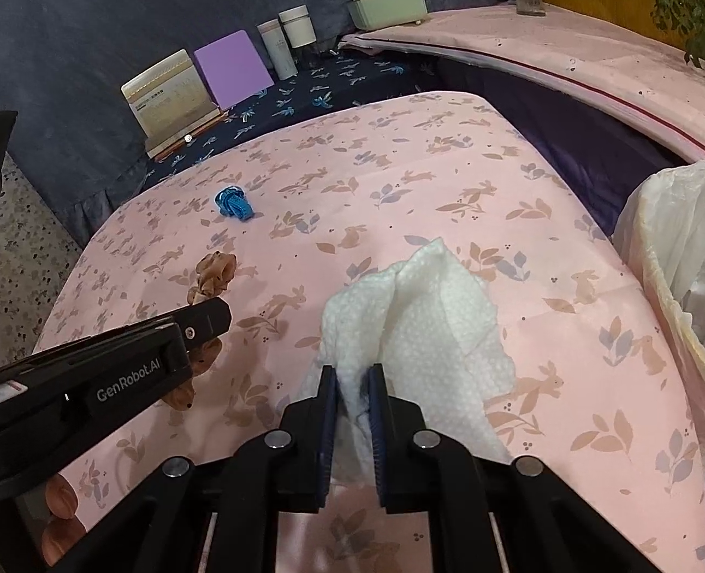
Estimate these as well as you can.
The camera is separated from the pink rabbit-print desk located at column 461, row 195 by nine inches.
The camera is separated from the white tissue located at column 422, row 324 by five inches.
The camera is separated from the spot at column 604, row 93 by ten inches.
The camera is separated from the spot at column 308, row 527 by five inches.
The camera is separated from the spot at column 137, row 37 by twenty-two inches.
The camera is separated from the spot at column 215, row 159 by eighteen inches.
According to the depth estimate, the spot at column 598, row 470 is four inches from the camera.
